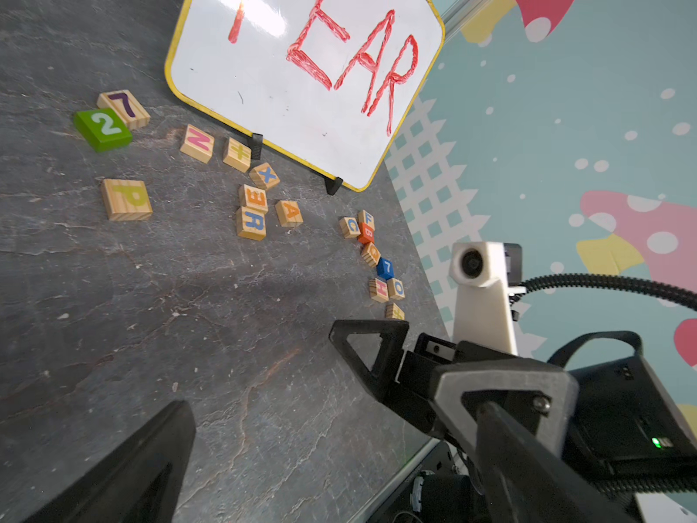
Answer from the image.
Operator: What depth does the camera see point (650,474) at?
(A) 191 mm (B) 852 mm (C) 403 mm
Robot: A
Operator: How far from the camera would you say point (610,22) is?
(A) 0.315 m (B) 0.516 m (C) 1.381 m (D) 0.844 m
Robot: B
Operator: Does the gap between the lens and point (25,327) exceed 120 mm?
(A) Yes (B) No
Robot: A
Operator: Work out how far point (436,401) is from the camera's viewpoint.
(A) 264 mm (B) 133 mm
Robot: B
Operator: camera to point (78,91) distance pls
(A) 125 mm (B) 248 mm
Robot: B
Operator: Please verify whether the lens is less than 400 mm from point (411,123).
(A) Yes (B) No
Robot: B
